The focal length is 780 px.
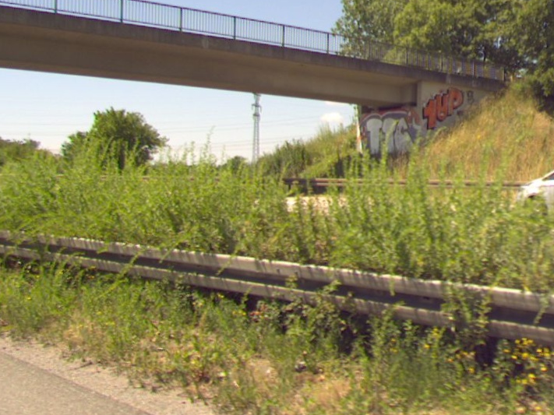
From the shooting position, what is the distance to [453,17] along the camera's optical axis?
51.2 m

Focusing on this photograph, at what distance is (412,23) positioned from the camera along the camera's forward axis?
170ft

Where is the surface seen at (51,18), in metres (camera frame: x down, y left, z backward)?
(-6.81, 8.07, -30.63)

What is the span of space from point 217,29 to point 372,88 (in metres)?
9.89

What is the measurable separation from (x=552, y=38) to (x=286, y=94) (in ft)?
45.9

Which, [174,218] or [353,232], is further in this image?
[174,218]

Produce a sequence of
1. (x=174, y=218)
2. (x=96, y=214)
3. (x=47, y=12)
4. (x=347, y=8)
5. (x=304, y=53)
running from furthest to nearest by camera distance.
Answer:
(x=347, y=8)
(x=304, y=53)
(x=47, y=12)
(x=96, y=214)
(x=174, y=218)

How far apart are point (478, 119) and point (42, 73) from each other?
2078 centimetres

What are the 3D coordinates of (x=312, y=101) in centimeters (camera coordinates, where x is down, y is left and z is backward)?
(-531, -186, -4055)

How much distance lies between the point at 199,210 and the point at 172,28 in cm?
2687

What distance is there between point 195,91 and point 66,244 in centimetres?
2977

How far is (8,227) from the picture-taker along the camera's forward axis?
1002 cm

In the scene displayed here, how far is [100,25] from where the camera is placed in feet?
103

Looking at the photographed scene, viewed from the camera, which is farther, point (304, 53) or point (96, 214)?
point (304, 53)

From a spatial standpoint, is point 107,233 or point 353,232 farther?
point 107,233

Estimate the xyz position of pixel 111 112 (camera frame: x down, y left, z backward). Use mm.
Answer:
(-6479, 11075, -57014)

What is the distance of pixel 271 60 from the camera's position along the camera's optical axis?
1381 inches

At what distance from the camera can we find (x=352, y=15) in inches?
2371

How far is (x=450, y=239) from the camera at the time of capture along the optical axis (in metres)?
4.83

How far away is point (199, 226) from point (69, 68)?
28036 mm

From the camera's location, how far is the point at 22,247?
988 centimetres

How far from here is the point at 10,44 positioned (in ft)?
105

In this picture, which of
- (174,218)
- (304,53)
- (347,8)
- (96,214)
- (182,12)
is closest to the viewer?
(174,218)
